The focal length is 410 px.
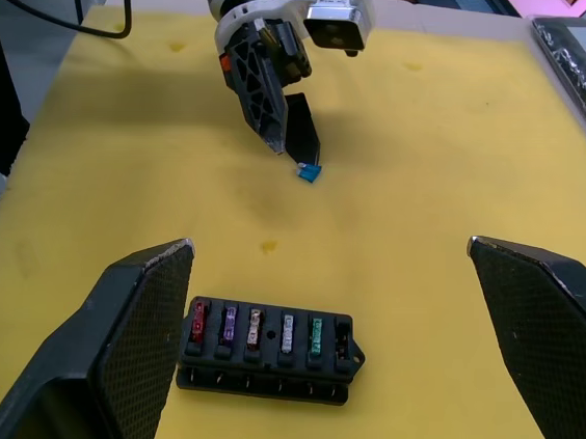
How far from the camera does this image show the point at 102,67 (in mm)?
364

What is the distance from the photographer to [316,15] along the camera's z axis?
28.3cm

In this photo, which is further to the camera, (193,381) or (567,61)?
(567,61)

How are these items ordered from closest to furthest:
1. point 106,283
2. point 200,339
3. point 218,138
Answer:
1. point 106,283
2. point 200,339
3. point 218,138

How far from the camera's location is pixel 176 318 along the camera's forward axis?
0.090 metres

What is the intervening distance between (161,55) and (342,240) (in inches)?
9.88

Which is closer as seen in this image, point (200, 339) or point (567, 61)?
point (200, 339)

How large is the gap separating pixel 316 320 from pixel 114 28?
0.354 m

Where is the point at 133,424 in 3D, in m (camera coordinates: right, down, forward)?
(-0.026, 0.034, 0.067)

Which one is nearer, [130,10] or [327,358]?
[327,358]

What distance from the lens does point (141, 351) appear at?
0.230 ft

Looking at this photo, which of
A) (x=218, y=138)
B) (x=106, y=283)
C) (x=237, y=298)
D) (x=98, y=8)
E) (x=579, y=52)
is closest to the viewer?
(x=106, y=283)

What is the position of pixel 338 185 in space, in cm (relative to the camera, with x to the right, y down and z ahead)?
(3.5, -2.6, 31.9)

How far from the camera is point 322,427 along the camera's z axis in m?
0.215

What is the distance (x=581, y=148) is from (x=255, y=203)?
13.35 inches

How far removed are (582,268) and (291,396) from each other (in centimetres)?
16.8

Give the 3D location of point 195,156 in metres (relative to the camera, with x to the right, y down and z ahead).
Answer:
(-0.074, -0.048, 0.316)

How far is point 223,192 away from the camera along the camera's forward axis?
0.299m

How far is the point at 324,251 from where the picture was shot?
280 mm

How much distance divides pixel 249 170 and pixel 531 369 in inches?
10.14

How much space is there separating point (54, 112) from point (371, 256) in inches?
10.72

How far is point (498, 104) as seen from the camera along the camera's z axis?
428 mm

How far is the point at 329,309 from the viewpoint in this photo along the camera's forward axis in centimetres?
25.5
